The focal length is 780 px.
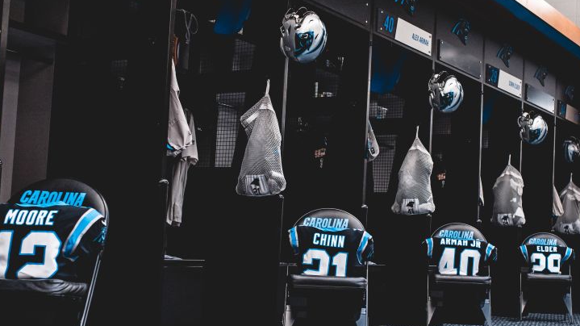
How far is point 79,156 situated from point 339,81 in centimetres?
243

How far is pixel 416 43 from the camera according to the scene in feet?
19.7

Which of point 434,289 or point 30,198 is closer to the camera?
point 30,198

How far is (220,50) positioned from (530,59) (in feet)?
13.9

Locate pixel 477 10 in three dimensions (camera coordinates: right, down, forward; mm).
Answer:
(1640, -1327, 6843)

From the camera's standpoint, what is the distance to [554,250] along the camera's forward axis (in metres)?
6.91

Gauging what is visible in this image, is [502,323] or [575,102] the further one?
[575,102]

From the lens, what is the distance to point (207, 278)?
4.69 metres

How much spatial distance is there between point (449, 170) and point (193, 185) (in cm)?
283

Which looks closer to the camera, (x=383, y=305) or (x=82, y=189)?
(x=82, y=189)

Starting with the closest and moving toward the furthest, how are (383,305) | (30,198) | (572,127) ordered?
(30,198), (383,305), (572,127)

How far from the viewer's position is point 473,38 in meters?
6.95

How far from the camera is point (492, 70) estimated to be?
7.21 metres

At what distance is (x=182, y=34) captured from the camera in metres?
4.54

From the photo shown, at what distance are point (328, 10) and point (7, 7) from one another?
7.68 ft

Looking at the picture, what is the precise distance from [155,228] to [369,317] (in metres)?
2.00

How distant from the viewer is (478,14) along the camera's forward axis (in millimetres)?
6910

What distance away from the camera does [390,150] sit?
6394mm

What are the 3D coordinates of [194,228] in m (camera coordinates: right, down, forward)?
(-0.59, 0.41, 4.80)

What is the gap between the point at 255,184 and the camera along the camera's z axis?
4.32 m

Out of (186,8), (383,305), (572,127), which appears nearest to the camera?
(186,8)

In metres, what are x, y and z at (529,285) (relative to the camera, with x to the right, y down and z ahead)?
(2.02, 1.03, 6.59)

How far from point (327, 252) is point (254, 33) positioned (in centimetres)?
144
